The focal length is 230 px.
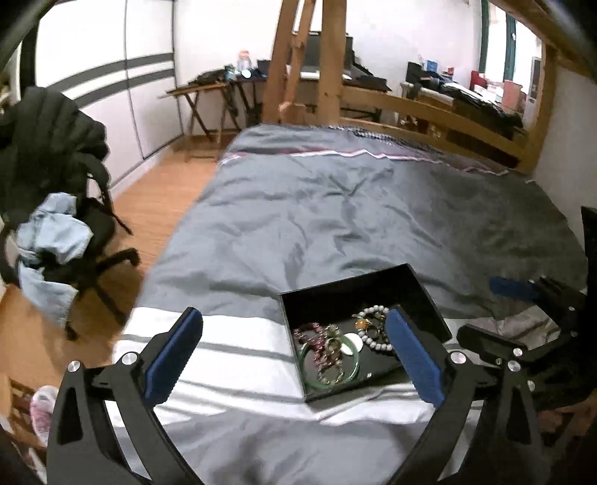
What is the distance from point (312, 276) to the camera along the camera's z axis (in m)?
0.336

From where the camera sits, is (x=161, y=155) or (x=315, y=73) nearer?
(x=315, y=73)

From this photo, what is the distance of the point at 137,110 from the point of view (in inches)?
56.63

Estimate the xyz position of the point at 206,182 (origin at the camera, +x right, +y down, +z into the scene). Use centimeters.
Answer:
(-68.2, -50.5, 161.9)

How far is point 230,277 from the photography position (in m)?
0.315

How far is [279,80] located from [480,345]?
0.718 m

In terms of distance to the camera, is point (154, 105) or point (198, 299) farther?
point (154, 105)

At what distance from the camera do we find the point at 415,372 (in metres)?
0.074

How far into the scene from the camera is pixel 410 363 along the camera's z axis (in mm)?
80

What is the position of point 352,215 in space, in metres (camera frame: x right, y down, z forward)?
(0.109, -0.064, 0.435)

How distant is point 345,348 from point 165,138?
8.597ft

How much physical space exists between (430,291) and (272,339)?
0.248 metres

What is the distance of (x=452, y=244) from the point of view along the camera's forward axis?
1.280ft

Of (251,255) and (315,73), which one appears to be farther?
(315,73)

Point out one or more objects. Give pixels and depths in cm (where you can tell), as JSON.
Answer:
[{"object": "green bangle", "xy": [309, 367]}, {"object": "pale bead bracelet", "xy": [377, 341]}, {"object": "grey duvet", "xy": [355, 208], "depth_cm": 45.2}, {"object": "wooden ladder", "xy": [299, 63], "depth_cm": 67.5}, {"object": "black open box", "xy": [422, 294], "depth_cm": 25.3}]

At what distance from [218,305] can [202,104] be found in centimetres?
243.2

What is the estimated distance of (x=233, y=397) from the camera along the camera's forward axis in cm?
20.6

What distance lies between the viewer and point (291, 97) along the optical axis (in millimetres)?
783
